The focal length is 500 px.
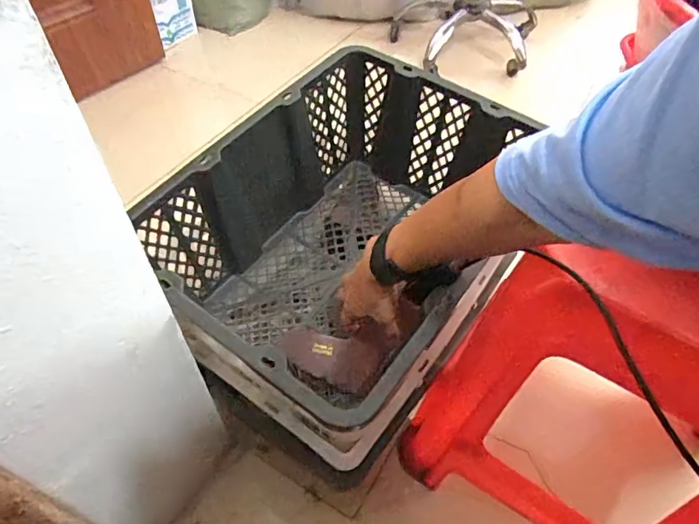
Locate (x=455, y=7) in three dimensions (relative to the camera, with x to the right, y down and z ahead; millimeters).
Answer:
(335, -808, 1582)

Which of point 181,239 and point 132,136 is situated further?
point 132,136

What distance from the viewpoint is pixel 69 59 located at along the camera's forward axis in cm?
147.3

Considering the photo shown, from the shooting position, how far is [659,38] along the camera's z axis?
1.167 metres

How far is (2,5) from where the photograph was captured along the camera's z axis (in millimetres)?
259

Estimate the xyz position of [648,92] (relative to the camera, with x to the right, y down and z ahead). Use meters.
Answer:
(0.151, -0.086, 0.252)

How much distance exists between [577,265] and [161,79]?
1.545 metres

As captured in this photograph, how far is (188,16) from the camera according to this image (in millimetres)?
1656

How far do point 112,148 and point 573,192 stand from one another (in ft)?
5.436

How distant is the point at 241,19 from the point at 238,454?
1677 mm

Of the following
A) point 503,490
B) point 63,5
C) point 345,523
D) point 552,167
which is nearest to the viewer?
point 552,167

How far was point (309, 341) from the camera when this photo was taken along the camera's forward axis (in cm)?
65.4

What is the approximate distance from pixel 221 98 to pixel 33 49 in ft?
5.071

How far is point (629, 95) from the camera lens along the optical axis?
0.265 m

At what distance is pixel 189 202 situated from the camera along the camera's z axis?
0.631 meters

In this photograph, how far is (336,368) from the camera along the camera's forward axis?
0.654 m

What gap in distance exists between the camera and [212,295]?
733 mm

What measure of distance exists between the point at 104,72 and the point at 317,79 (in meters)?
1.145

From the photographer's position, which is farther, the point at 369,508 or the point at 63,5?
the point at 63,5

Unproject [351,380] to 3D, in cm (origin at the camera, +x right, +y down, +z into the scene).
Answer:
(0.2, 15.7, 65.9)

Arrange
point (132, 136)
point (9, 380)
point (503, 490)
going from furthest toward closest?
point (132, 136)
point (503, 490)
point (9, 380)

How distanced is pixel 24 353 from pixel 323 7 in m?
1.718

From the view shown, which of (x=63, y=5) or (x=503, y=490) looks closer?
(x=503, y=490)
